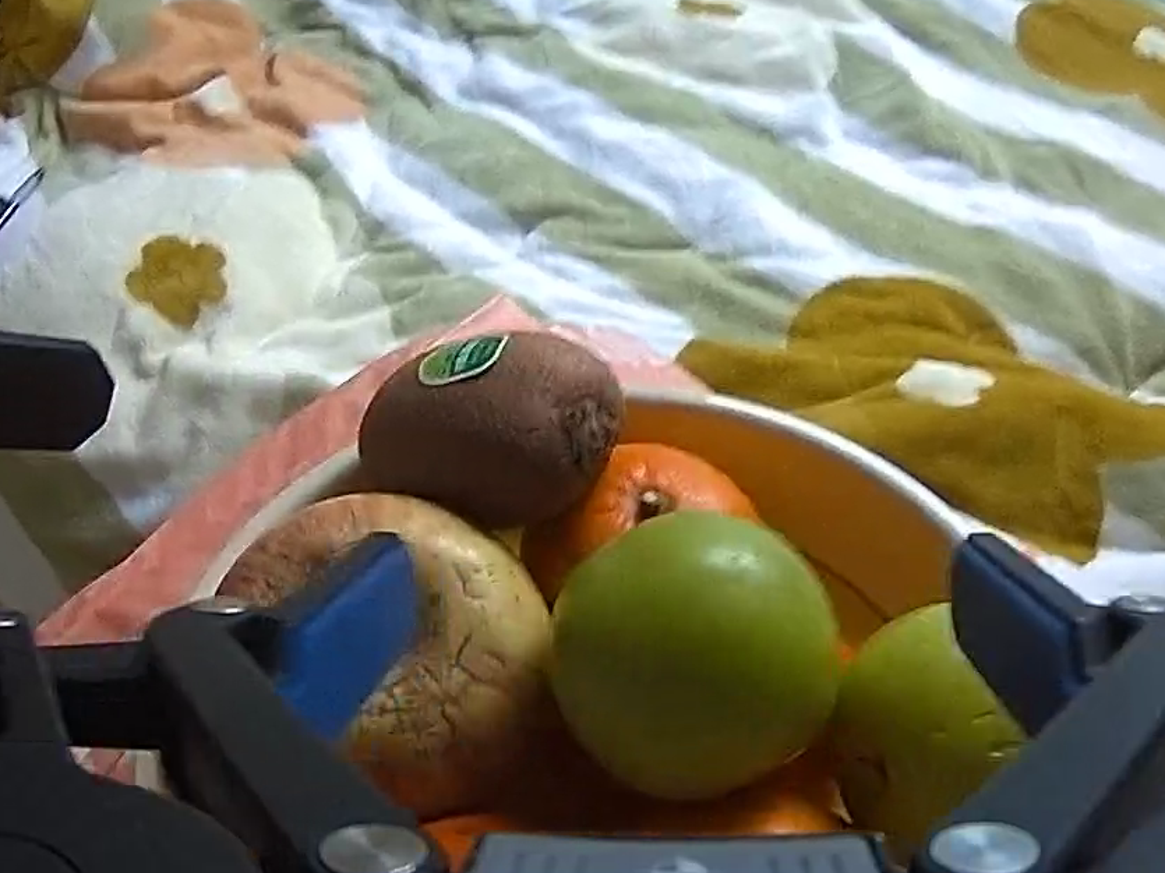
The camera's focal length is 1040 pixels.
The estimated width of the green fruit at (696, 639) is 2.0 inches.
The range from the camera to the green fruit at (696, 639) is 6.6 inches.
